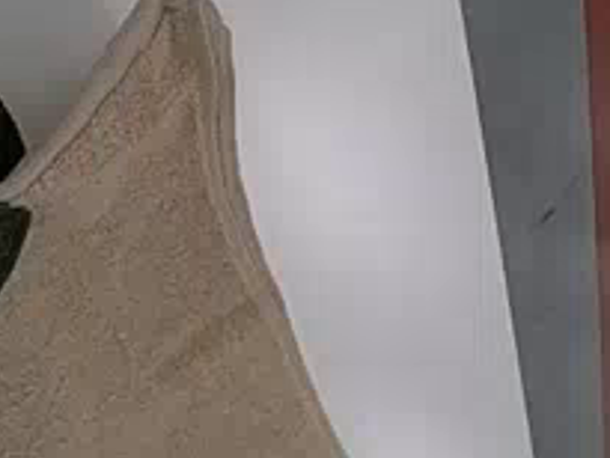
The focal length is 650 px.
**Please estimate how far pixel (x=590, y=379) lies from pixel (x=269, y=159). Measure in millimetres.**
2982 mm

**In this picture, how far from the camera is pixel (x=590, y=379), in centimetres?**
295.5 cm

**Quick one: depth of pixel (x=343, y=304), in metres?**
0.416 m

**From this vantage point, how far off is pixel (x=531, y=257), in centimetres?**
228.1 cm

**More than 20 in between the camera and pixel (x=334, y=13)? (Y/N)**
N

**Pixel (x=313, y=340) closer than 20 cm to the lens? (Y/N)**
N

